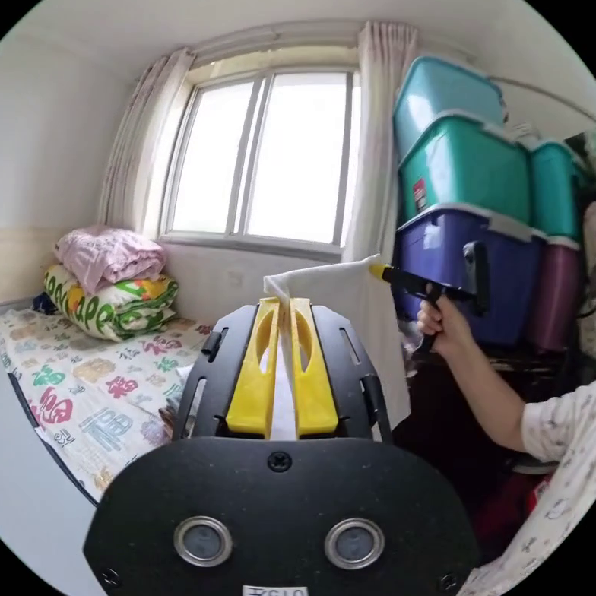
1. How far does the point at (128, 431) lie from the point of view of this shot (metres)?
0.676 m
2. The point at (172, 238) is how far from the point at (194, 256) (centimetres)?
41.7 cm
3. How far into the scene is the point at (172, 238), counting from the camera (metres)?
2.065 m
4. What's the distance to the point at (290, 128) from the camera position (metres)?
1.860 m
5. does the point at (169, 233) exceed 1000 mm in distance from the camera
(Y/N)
Y
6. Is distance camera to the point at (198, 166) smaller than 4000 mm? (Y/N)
Y
